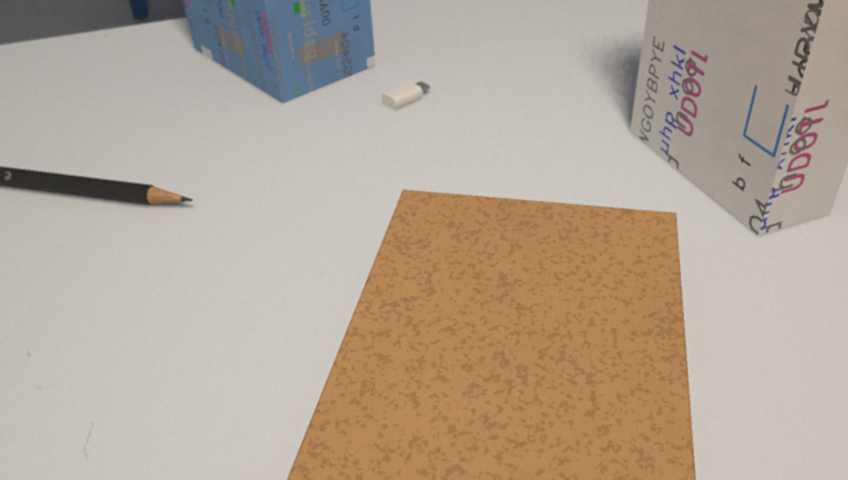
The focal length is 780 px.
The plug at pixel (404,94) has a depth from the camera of 40.0 cm.
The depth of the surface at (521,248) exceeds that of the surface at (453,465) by 7.0 cm.
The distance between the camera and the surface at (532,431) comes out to 21.4 cm.
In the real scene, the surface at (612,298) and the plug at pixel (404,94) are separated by 18.7 cm, point to point.
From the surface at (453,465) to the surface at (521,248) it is 9.4 cm.
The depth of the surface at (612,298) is 25.4 cm.
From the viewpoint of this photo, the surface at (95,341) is 27.7 cm away.
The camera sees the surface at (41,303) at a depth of 29.4 cm.
